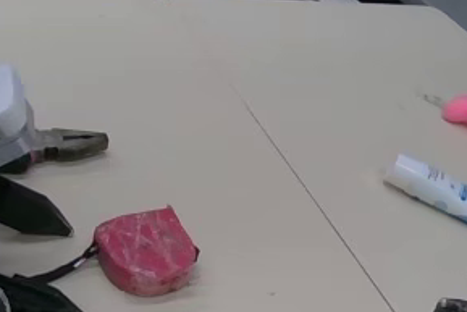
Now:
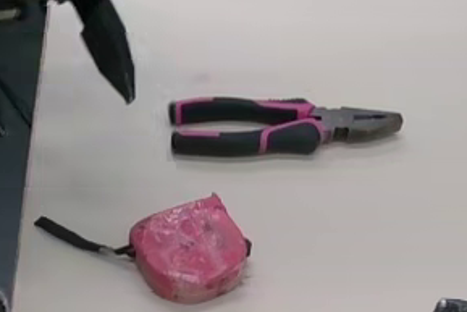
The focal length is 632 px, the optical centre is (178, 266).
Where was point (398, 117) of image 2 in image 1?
[104, 136]
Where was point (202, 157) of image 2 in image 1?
out of view
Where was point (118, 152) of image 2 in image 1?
out of view
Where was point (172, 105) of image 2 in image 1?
out of view
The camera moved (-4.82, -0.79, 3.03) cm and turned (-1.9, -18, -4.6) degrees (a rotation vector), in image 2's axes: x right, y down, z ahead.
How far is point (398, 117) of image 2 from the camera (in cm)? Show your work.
In image 1: (104, 136)
Lens distortion: small
Corrected for the turn = (104, 136) rotated by (1.9, 18, 4.6) degrees = (316, 114)
Shift in x = 316 - 398 = -82 px
Pixels from centre = 316 - 178 = 138 px
Depth = (focal length * move right - pixels from centre * move ahead) / shift = (632 * (-4.82) - 138 * 3.03) / (-82) = (-3046.24 - 418.14) / (-82) = -3464.38 / (-82) = 42.2 cm
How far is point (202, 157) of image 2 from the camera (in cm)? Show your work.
In image 1: out of view, so can't triangulate
Depth ~ 41.0 cm
